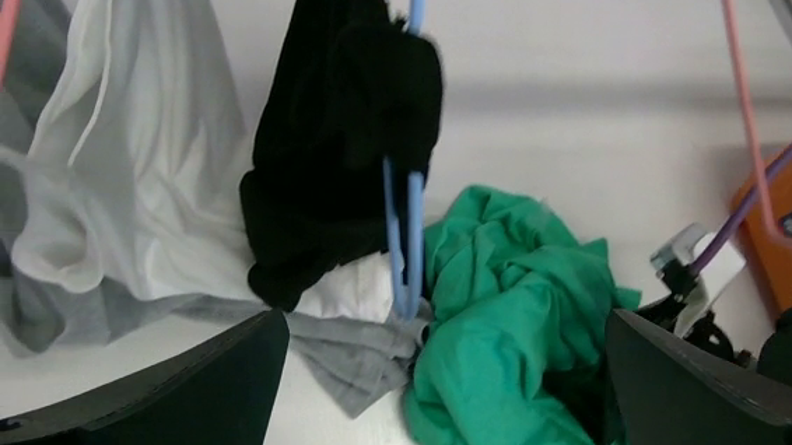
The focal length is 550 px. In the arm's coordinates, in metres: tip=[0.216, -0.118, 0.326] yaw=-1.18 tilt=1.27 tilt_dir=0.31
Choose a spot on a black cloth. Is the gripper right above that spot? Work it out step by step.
Black cloth: at (381, 102)
Where the gripper would land: (353, 421)
Error right in the image: about -0.021 m, after correcting for the viewing angle (in raw pixels, the point is right of the landing spot)
Error up in the image: about 0.059 m
Image right, in the arm's axes = (cos(yaw), sin(yaw)) = (cos(-1.18), sin(-1.18)) = (0.381, -0.925)
Image up, in the arm's axes = (-sin(yaw), cos(yaw)) = (0.925, 0.381)
Move = error right * image right + error up * image up = -0.021 * (0.381, -0.925) + 0.059 * (0.925, 0.381) = (0.047, 0.042) m
New position = tip + move = (0.216, -0.118) + (0.047, 0.042) = (0.263, -0.076) m
Length of the move = sqrt(0.047^2 + 0.042^2) = 0.063 m
Lined up (within 0.02 m)? 0.063 >= 0.02, so no
